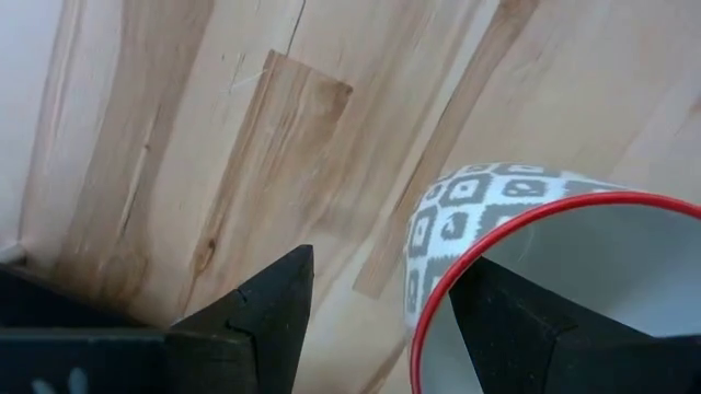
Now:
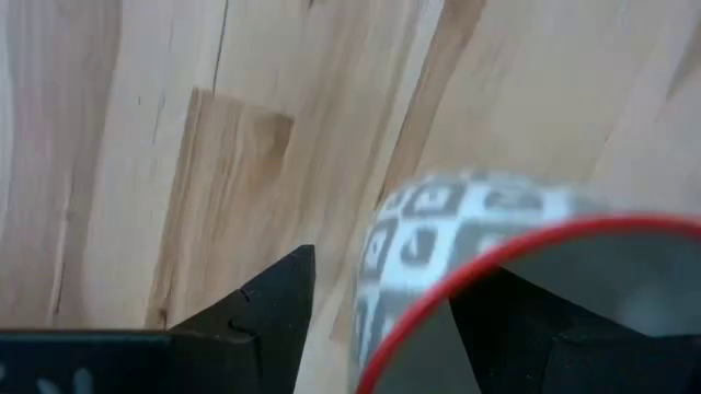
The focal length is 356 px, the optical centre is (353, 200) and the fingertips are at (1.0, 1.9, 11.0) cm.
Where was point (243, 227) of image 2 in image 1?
[293, 177]
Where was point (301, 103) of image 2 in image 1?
[361, 76]
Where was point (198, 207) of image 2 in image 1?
[258, 152]
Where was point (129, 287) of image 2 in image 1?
[189, 214]
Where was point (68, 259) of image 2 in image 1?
[142, 182]
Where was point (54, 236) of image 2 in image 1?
[133, 161]
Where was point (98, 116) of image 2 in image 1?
[186, 64]
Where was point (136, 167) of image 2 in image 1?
[211, 112]
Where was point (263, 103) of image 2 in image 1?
[328, 71]
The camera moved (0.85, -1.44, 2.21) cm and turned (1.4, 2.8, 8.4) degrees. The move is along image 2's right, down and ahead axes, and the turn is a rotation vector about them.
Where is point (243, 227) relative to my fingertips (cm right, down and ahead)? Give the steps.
In image 1: (293, 177)
Lens distortion: small
Without the rotation = (293, 177) rotated by (-1.4, -2.8, -8.4) degrees = (273, 196)
Parallax in y = 196 − 227 = -31 px
Pixels from centre = 196 − 200 = -4 px
Depth = (focal length × move down − pixels from centre × move ahead) ÷ parallax = (356 × (-1.44) − (-4) × 2.21) ÷ (-31) = (-512.64 − (-8.84)) ÷ (-31) = -503.8 ÷ (-31) = 16.3 cm
Right of the camera = (x − centre x) × depth ÷ focal length = (243 − 353) × 16.3 ÷ 356 = -5.0 cm
Down from the camera = (y − centre y) × depth ÷ focal length = (227 − 200) × 16.3 ÷ 356 = 1.2 cm
Offset = (right, down, depth) − fingertips = (-5.0, 1.2, 16.3) − (1.0, 1.9, 11.0) = (-6.0, -0.7, 5.3) cm
Would the fingertips close on that exact spot? no
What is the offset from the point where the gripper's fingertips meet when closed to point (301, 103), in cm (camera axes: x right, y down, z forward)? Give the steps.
In image 1: (361, 76)
Lens distortion: small
Without the rotation = (361, 76) rotated by (-1.4, -2.8, -8.4) degrees = (326, 87)
Parallax in x = 326 − 301 = 25 px
Pixels from centre = 326 − 353 = -27 px
Depth = (focal length × move right − pixels from centre × move ahead) ÷ parallax = (356 × 0.85 − (-27) × 2.21) ÷ 25 = (302.6 − (-59.67)) ÷ 25 = 362.27 ÷ 25 = 14.5 cm
Right of the camera = (x − centre x) × depth ÷ focal length = (301 − 353) × 14.5 ÷ 356 = -2.1 cm
Down from the camera = (y − centre y) × depth ÷ focal length = (103 − 200) × 14.5 ÷ 356 = -4.0 cm
Offset = (right, down, depth) − fingertips = (-2.1, -4.0, 14.5) − (1.0, 1.9, 11.0) = (-3.1, -5.9, 3.5) cm
Would the fingertips close on that exact spot? no
